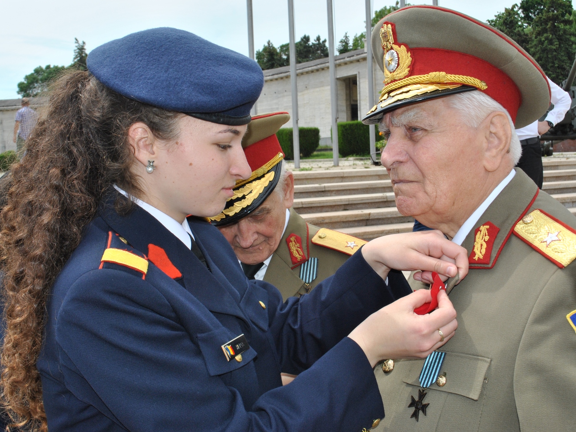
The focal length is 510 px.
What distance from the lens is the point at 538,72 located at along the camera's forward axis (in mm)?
1907

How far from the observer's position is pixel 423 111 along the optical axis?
6.17 ft

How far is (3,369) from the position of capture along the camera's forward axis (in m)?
1.46

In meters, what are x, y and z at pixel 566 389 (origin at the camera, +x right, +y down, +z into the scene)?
(0.75, 0.47, 1.37)

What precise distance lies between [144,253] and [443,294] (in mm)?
907

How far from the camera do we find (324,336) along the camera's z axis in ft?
6.44

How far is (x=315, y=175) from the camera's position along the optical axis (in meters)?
9.36

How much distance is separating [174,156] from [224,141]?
0.50ft

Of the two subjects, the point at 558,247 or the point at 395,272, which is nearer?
the point at 558,247

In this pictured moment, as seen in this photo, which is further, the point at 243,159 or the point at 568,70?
the point at 568,70

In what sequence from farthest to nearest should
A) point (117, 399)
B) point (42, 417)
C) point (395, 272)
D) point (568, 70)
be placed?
point (568, 70)
point (395, 272)
point (42, 417)
point (117, 399)

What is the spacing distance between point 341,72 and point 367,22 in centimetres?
1902

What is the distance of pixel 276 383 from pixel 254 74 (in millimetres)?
1016

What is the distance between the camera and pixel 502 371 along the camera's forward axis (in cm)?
153

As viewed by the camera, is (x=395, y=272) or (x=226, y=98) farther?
(x=395, y=272)

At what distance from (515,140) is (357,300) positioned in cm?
85

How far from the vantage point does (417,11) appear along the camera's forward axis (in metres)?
1.93

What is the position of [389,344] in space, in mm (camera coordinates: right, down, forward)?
(292, 367, 1458)

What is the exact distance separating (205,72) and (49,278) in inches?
27.2

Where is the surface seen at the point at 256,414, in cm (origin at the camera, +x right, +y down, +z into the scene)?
(-8, 51, 132)

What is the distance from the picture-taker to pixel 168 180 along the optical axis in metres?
1.48

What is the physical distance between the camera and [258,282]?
86.5 inches

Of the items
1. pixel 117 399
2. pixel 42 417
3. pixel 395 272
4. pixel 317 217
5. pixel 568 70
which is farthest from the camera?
pixel 568 70
